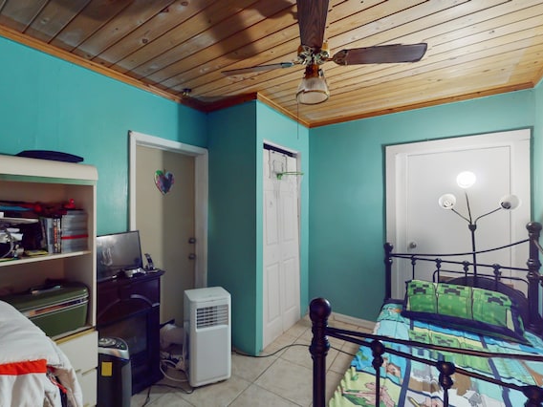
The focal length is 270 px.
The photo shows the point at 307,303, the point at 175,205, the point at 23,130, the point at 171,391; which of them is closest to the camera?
the point at 23,130

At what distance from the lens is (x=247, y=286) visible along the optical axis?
2.55m

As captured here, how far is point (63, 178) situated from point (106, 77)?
1.03 metres

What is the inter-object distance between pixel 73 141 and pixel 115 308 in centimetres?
123

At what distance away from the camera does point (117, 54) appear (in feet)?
6.25

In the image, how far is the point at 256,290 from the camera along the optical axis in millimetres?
2510

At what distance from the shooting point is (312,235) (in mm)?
3473

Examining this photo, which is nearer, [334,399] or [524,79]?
[334,399]

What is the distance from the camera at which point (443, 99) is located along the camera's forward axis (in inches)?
104

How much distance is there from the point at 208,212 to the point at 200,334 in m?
1.19

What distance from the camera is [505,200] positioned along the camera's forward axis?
2188 millimetres

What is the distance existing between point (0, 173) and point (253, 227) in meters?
1.72

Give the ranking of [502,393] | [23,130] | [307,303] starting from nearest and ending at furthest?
[502,393], [23,130], [307,303]

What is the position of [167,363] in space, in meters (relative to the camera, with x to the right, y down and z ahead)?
(-0.91, 1.41, 2.35)

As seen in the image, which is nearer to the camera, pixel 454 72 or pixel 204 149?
pixel 454 72

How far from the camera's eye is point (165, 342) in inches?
100

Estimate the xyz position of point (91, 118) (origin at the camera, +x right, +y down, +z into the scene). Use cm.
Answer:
(-134, -63, 201)

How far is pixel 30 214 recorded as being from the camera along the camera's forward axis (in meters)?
1.63

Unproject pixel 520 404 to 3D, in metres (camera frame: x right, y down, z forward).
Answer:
(1.22, 0.99, 1.29)

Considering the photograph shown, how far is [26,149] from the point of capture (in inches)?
68.1

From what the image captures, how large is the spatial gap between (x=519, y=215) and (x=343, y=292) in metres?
1.87

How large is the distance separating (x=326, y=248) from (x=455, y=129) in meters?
1.88

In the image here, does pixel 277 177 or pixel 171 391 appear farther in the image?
pixel 277 177
